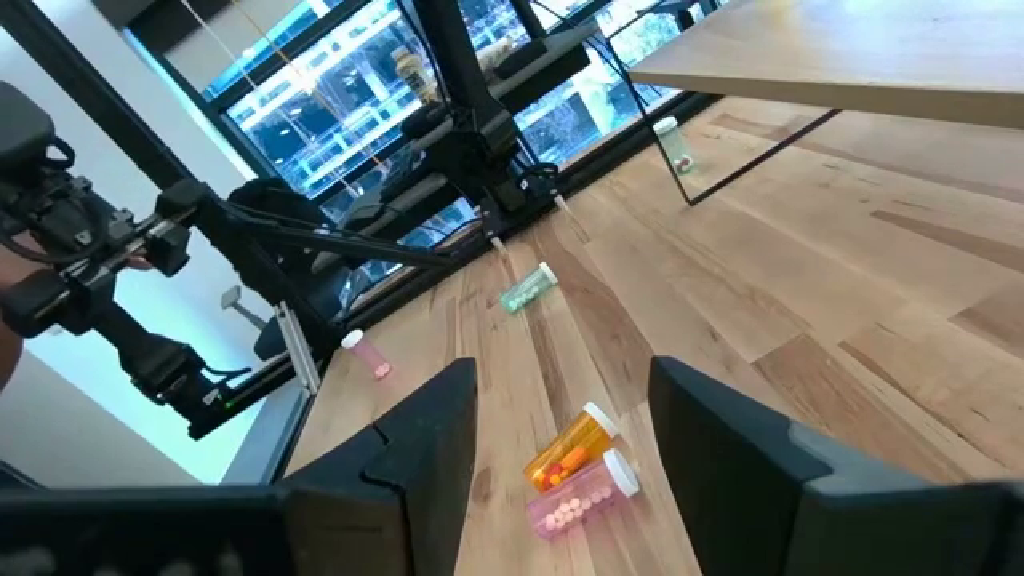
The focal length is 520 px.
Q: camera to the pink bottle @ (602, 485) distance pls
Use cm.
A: 30.4
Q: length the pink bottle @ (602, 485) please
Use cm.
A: 6.9
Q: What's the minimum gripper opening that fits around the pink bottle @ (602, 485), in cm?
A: 2.7
